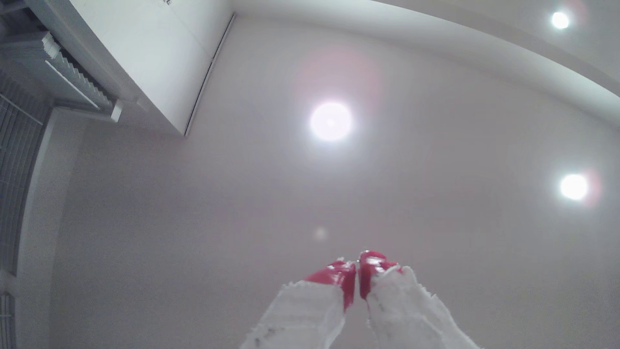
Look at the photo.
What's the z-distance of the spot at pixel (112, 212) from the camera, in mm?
Looks like 361 mm.
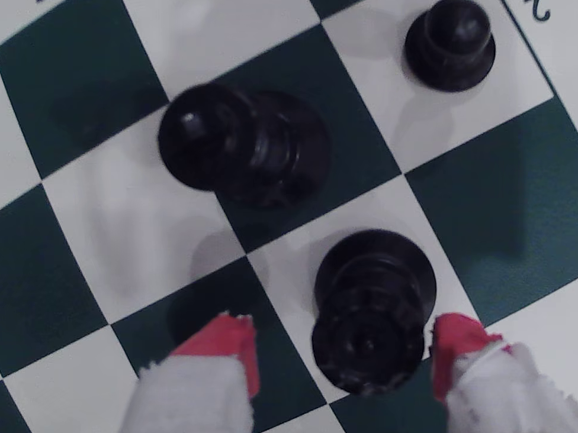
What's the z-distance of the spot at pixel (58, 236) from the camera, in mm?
Looks like 162 mm.
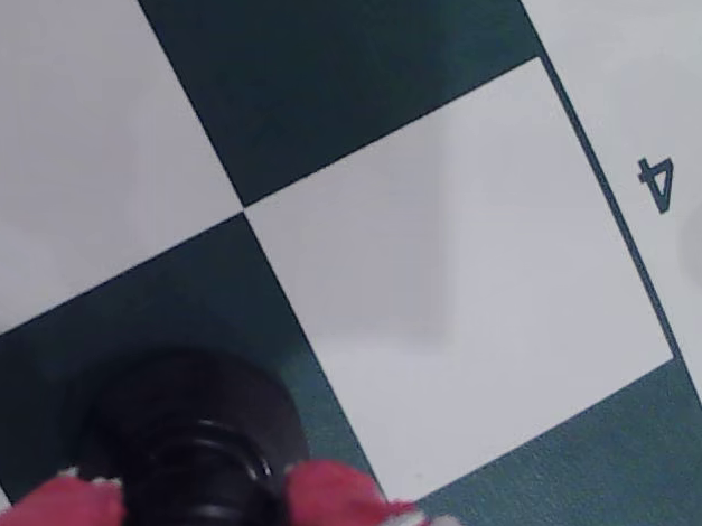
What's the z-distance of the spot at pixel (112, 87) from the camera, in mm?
Looks like 143 mm.
